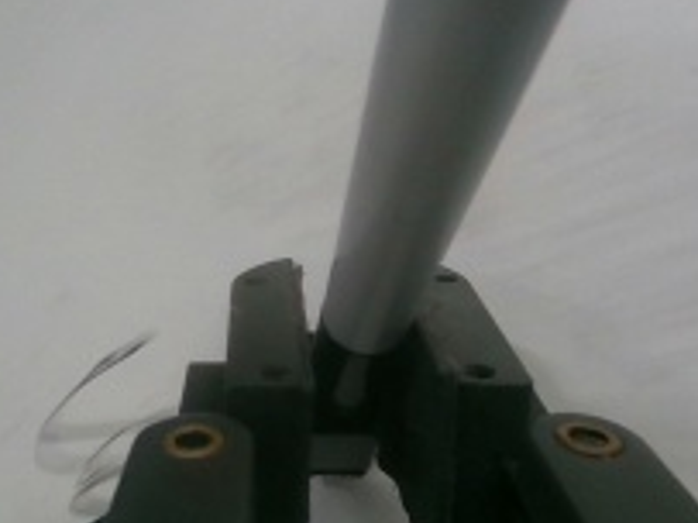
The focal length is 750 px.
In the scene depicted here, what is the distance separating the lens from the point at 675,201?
0.12 metres

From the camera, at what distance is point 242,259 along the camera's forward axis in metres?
0.14

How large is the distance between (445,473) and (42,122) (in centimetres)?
15.7

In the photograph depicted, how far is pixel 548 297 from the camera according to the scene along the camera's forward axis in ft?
0.40

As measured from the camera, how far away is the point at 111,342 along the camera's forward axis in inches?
5.90

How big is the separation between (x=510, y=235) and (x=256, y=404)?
0.07m

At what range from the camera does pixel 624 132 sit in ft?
0.42

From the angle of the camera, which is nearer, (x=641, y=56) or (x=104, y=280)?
(x=641, y=56)

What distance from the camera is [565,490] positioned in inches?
2.53

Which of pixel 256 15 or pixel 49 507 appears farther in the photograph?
pixel 256 15

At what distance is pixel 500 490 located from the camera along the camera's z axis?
76 millimetres

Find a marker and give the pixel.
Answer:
(462,91)

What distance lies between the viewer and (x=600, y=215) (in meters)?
0.12

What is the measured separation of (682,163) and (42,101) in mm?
155

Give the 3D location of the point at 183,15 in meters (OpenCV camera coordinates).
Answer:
(-0.041, -0.061, 0.183)

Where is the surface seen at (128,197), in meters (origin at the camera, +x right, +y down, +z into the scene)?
(-0.050, -0.014, 0.165)

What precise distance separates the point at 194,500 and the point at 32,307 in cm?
11.9

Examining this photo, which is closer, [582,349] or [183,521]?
[183,521]
